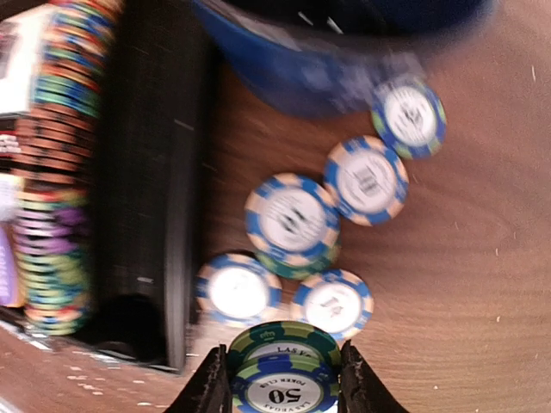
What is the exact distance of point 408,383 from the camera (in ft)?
0.479

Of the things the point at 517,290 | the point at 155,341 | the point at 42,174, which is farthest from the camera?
the point at 517,290

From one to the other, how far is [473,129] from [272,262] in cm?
12.8

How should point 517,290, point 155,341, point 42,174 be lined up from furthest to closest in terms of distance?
point 517,290
point 155,341
point 42,174

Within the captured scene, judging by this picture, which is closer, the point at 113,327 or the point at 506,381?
the point at 113,327

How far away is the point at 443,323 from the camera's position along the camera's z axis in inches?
5.57

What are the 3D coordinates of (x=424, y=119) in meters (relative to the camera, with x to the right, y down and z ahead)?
(0.072, -0.042, 0.128)

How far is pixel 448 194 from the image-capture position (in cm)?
13.5

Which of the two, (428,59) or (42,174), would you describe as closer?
(42,174)

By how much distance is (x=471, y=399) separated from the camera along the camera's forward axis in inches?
5.83

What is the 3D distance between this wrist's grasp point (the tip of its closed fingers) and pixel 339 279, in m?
0.055

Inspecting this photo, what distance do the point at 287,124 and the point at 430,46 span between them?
91mm

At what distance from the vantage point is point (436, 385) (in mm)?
146

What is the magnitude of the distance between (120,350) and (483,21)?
0.269 meters

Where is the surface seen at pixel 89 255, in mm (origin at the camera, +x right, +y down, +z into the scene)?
(-93, 25, 121)

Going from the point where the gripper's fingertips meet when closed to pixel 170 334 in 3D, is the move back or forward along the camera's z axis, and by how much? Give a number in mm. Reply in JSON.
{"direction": "forward", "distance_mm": 18}

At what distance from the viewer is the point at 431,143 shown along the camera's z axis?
0.426 feet

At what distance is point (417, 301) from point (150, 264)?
0.463 feet

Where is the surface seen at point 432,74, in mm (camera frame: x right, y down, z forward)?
(80, -68, 128)

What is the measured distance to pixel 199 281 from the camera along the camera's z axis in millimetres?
138

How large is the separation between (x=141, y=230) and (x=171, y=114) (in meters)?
0.058

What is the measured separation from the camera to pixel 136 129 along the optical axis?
0.128m

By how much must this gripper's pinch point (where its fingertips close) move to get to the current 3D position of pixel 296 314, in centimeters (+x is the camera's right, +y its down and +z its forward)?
(0.7, 0.0, 4.7)

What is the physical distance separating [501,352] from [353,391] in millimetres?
167

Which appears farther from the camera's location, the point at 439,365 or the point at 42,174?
the point at 439,365

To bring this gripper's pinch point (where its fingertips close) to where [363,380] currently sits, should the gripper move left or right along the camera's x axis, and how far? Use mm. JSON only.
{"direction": "right", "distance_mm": 21}

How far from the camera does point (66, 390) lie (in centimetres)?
15.4
